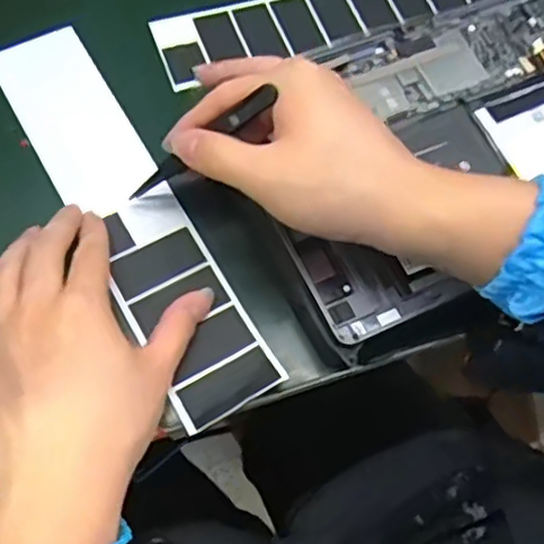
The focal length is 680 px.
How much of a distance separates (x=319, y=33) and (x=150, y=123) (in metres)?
0.132

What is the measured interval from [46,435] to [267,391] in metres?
0.113

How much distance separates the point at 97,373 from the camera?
0.298 metres

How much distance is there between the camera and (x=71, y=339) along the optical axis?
300mm

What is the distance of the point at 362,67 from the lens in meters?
0.408

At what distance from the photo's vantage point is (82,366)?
297 millimetres

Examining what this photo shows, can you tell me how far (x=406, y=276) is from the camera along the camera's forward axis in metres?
0.357

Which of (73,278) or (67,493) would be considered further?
(73,278)

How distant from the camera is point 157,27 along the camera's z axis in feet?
1.437

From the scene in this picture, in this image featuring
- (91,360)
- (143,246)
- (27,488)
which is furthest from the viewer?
(143,246)

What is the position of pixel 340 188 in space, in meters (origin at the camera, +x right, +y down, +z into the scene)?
(0.030, -0.036, 0.301)

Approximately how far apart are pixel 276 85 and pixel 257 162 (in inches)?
1.43

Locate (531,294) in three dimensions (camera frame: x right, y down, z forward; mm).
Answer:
(116, 10, 311)

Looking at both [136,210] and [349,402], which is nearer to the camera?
[136,210]

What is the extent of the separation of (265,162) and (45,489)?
6.52 inches

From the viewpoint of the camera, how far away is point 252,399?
1.140 feet

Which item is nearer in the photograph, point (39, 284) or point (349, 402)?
point (39, 284)

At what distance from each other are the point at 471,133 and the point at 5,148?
27.0 cm

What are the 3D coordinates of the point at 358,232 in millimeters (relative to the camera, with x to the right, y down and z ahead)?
(39, -18, 309)

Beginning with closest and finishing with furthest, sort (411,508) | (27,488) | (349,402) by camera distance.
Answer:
(27,488)
(411,508)
(349,402)

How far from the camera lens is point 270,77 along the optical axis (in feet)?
1.024

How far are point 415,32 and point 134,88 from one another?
0.174 metres

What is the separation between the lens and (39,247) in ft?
1.084
